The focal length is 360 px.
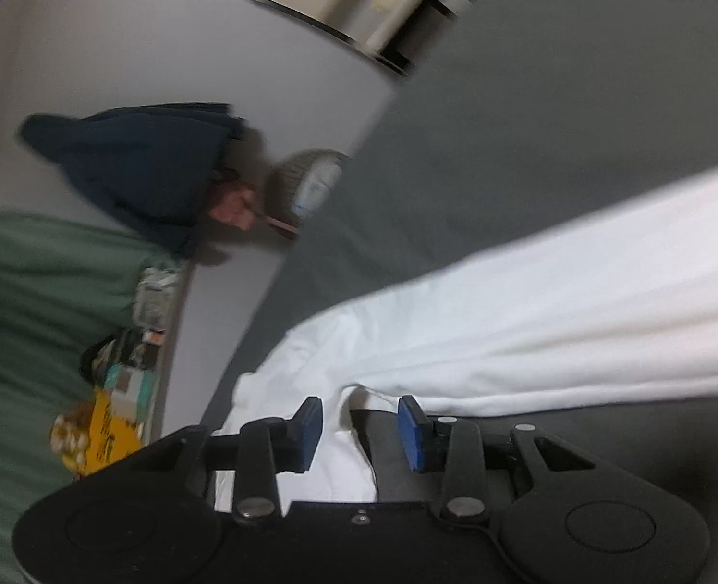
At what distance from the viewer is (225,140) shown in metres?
1.250

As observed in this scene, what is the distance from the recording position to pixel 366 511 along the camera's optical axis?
2.25 inches

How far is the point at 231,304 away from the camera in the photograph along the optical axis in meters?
1.408

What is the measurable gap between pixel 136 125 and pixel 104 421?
3.728ft

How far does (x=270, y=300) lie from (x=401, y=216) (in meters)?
0.320

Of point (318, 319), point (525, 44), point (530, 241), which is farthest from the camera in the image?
point (318, 319)

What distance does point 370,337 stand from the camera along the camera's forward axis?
27.8cm

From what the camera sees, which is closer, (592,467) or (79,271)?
(592,467)

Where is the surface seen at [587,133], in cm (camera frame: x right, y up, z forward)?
(13.3, 9.6, 16.3)

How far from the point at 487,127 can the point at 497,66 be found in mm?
75

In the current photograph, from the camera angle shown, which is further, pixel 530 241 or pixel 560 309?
pixel 530 241

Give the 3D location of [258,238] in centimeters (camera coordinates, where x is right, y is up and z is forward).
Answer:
(-51.2, 27.8, 177.0)

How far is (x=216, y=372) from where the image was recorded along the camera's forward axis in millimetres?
1145

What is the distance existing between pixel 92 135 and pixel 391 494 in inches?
60.04

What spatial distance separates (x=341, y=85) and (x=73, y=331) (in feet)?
5.814

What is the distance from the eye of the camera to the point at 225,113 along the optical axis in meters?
1.329

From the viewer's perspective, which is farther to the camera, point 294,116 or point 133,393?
point 294,116

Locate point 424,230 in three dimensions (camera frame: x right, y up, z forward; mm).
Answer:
(51, 49, 275)

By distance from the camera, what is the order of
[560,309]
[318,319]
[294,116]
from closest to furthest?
[560,309], [318,319], [294,116]

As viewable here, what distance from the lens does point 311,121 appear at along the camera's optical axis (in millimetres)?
1512

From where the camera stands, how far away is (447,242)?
0.246 metres

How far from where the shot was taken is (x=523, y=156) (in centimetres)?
20.5

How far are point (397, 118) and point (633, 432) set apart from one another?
0.385m
